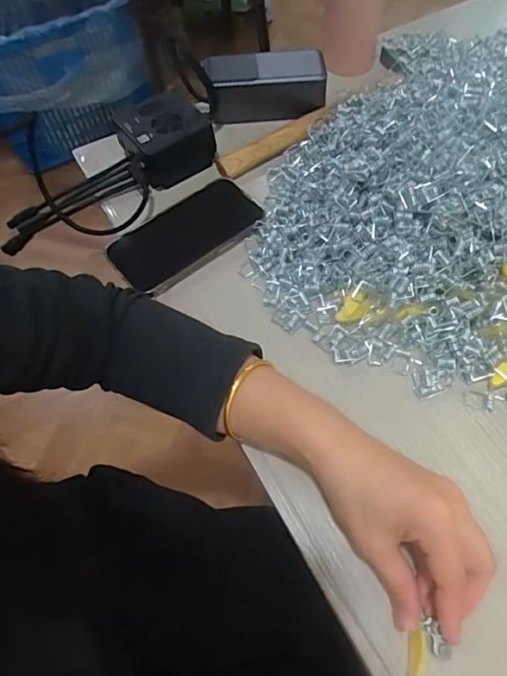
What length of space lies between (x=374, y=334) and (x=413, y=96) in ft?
0.766

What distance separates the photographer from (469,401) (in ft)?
1.234

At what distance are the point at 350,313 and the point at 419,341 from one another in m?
0.062

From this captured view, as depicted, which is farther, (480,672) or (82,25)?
(82,25)

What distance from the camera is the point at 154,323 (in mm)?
359

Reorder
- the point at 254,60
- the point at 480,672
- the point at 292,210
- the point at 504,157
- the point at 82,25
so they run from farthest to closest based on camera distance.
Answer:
the point at 82,25, the point at 254,60, the point at 292,210, the point at 504,157, the point at 480,672

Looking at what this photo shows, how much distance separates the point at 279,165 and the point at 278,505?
1.126 ft

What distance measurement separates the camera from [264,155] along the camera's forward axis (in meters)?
0.514

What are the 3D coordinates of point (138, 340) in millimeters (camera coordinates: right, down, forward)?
(-81, 1, 348)

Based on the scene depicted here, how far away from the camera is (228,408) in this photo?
34.2cm

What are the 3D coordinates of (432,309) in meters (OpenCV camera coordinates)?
(0.149, -0.024, 0.393)

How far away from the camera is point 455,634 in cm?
28.1

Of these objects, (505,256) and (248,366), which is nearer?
(248,366)

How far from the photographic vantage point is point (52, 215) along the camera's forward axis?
1.553 feet

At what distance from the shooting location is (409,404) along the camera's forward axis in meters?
0.383

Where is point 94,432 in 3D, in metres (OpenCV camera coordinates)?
(-0.389, 0.232, 1.220)

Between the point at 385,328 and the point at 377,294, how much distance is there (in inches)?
1.16

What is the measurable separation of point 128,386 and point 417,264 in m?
0.248

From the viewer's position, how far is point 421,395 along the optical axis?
0.383 metres

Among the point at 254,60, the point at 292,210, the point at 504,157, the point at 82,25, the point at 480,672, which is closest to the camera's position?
the point at 480,672

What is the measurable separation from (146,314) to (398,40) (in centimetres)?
52.7

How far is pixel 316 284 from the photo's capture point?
42.6 cm

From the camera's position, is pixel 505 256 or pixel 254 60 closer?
pixel 505 256
